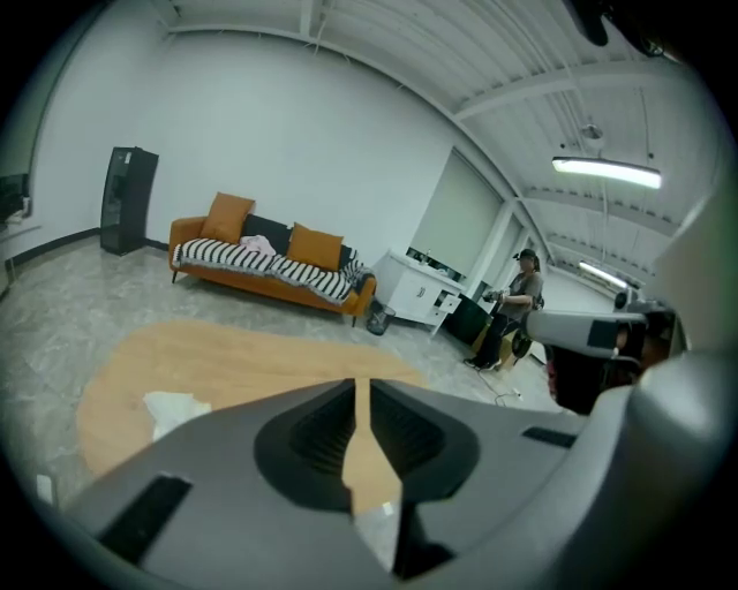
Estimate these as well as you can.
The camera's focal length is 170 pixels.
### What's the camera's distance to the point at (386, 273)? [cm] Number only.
203.5

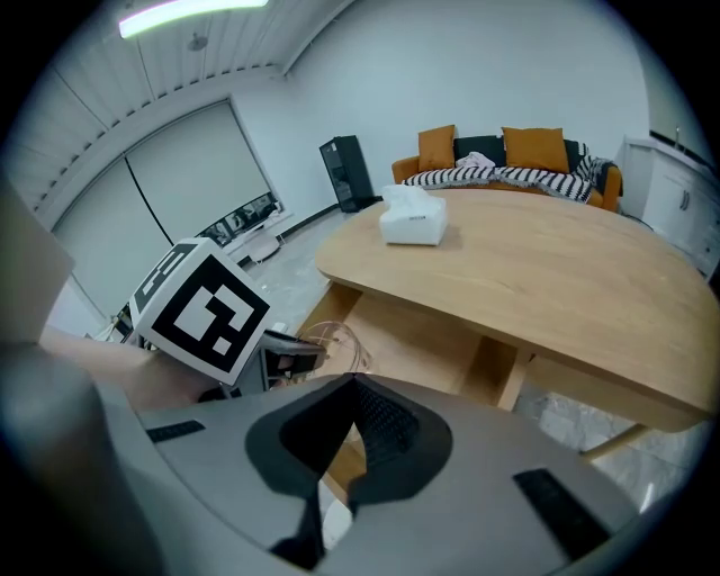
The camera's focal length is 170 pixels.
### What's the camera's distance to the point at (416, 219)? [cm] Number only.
23.7

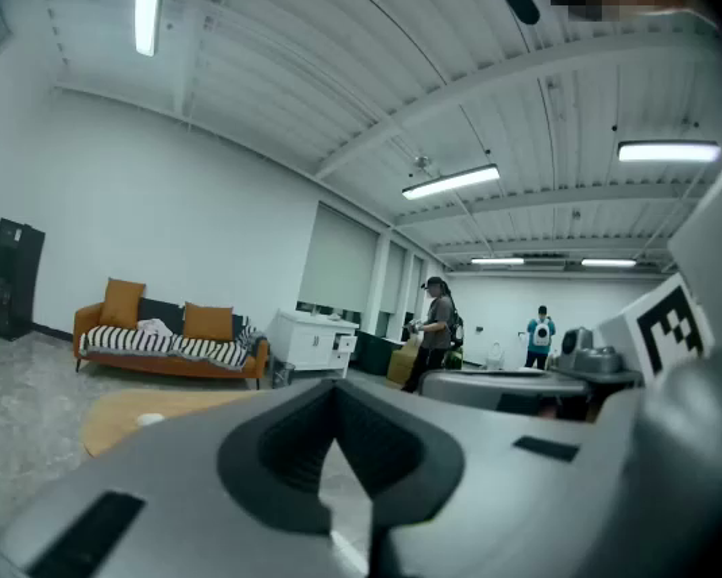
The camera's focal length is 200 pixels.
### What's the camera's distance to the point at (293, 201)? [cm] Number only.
257.6

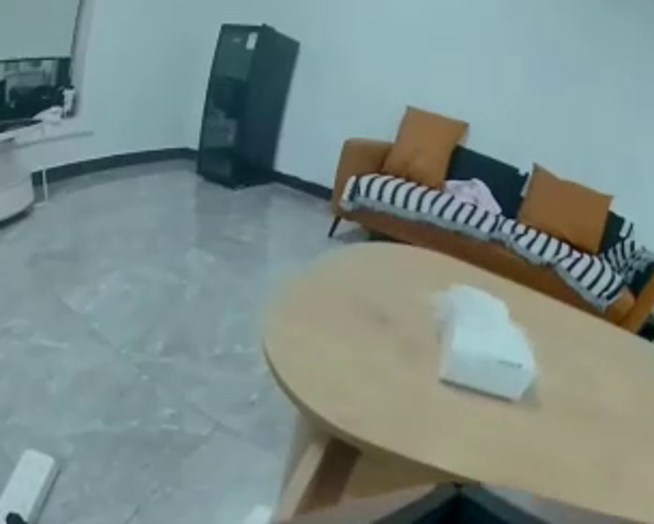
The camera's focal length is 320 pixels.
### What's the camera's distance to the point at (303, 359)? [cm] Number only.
33.3

